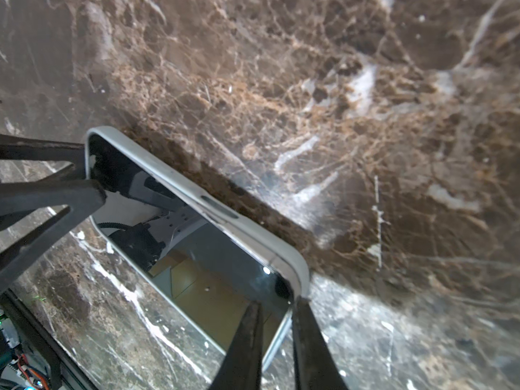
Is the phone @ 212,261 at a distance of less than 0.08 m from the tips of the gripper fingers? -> Yes.
